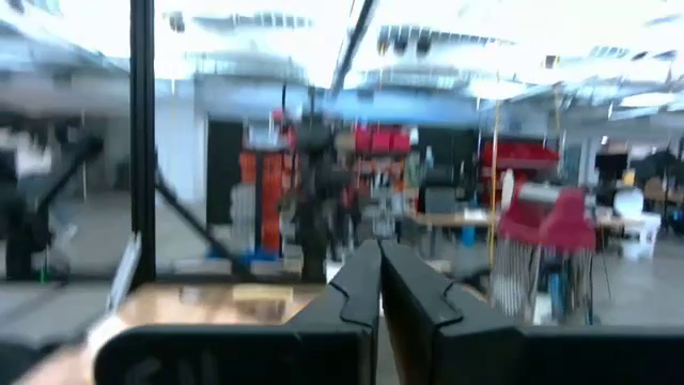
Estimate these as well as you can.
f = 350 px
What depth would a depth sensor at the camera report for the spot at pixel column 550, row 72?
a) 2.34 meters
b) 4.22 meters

b

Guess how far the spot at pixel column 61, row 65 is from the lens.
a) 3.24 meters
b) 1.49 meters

a

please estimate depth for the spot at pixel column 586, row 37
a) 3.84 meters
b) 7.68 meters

a

